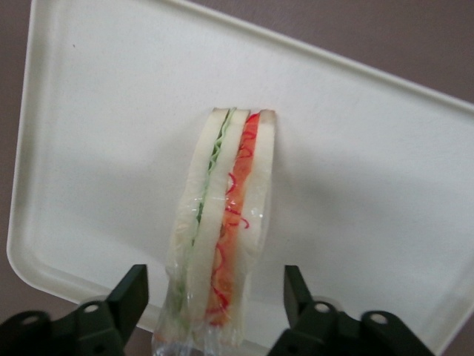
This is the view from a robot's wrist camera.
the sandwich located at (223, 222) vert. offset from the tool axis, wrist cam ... 0.034 metres up
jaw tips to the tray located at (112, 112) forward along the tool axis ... 0.075 metres
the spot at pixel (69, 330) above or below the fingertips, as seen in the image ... below
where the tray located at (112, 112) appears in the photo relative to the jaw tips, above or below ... above
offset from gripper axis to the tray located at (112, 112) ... 0.085 metres left / 0.095 metres up
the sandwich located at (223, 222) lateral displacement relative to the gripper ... 0.004 metres right
